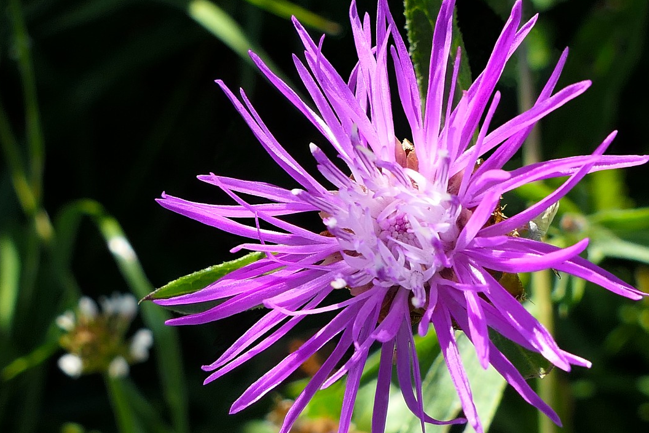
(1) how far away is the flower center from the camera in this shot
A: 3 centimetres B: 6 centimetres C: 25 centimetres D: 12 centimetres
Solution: D
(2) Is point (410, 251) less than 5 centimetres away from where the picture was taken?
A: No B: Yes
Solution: A
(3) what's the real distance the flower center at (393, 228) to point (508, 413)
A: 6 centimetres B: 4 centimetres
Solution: A
